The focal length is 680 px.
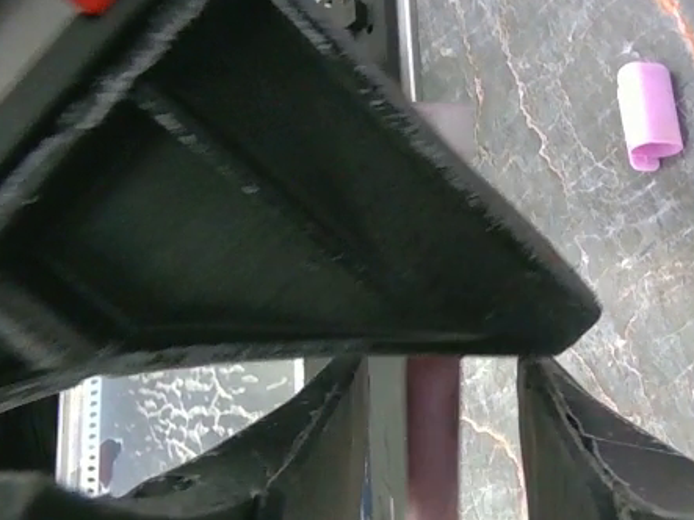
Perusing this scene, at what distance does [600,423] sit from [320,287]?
4.8 cm

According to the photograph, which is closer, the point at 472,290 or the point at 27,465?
the point at 472,290

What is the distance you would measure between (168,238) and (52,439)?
0.88 meters

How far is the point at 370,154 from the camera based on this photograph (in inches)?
4.07

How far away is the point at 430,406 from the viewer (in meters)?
0.13

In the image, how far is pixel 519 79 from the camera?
351 mm

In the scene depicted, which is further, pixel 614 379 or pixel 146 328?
pixel 614 379

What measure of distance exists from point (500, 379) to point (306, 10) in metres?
0.27

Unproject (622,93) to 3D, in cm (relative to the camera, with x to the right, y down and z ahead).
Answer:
(11.8, -7.2, 27.8)

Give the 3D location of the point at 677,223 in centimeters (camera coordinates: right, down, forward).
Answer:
(14.0, -1.6, 27.1)

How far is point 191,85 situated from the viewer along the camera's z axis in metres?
0.10

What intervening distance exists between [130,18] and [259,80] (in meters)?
0.02

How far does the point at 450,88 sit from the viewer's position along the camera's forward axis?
1.282 ft

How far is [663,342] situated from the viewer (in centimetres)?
26.9

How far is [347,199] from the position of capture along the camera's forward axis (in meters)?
0.11

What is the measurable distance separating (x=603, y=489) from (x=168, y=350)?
6.7 cm

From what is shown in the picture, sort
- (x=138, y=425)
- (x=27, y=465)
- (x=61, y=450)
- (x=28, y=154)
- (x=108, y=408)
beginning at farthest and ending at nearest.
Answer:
(x=27, y=465)
(x=61, y=450)
(x=108, y=408)
(x=138, y=425)
(x=28, y=154)

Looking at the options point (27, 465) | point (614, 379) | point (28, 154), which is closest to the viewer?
point (28, 154)

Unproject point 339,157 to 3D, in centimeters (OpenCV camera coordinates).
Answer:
(-0.1, -1.5, 10.3)

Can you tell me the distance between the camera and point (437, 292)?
4.36 inches

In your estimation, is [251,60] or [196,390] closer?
[251,60]

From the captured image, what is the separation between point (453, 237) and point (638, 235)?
0.683 ft

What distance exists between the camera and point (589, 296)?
0.11 meters
